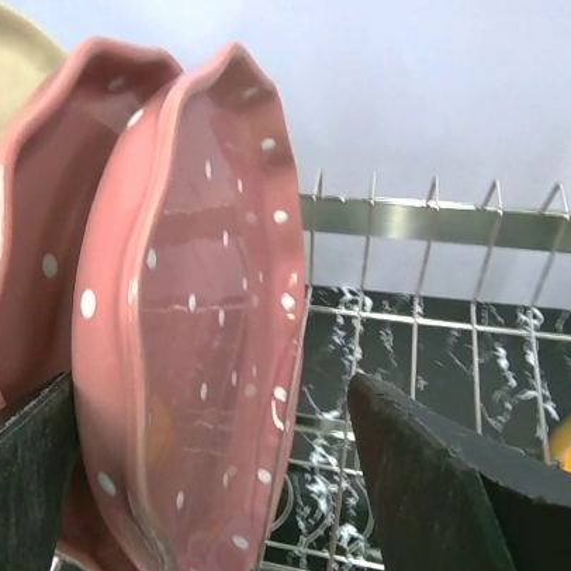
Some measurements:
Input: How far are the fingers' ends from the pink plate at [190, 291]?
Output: 1.3 inches
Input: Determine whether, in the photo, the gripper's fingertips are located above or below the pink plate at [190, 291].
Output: below
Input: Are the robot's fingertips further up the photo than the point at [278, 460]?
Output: yes
